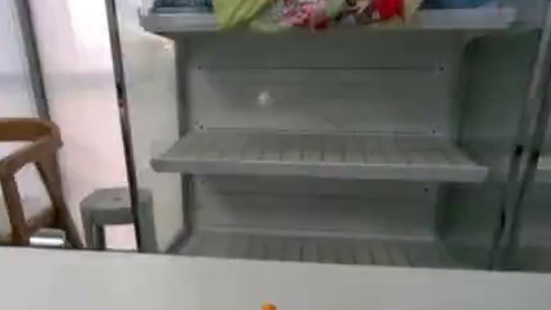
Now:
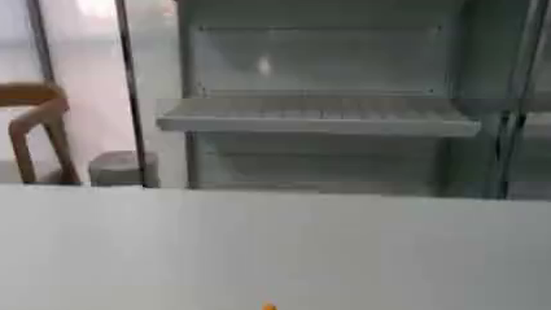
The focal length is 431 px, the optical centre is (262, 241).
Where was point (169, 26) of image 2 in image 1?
[166, 65]
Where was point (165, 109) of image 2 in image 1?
[161, 150]
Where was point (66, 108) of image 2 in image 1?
[60, 144]
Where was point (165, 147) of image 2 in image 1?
[159, 186]
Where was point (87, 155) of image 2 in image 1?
[79, 190]
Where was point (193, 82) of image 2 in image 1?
[191, 121]
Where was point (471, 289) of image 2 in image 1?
out of view
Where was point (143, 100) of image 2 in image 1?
[135, 136]
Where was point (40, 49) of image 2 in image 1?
[35, 82]
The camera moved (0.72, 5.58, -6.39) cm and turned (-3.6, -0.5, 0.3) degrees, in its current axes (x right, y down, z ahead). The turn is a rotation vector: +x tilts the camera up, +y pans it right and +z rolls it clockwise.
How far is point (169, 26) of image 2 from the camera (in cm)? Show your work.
Same point in image 1: (166, 65)
Lens distortion: small
Corrected for the turn = (166, 65) rotated by (3.6, 0.5, -0.3) degrees = (166, 33)
Disparity in y = 33 - 26 = 7 px, too small to triangulate
Depth ≈ 136.5 cm
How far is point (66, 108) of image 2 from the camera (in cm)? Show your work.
Same point in image 1: (60, 144)
Lens distortion: small
Corrected for the turn = (60, 144) rotated by (3.6, 0.5, -0.3) degrees = (61, 117)
Disparity in y = 117 - 108 = 9 px, too small to triangulate
Depth ≈ 158.8 cm
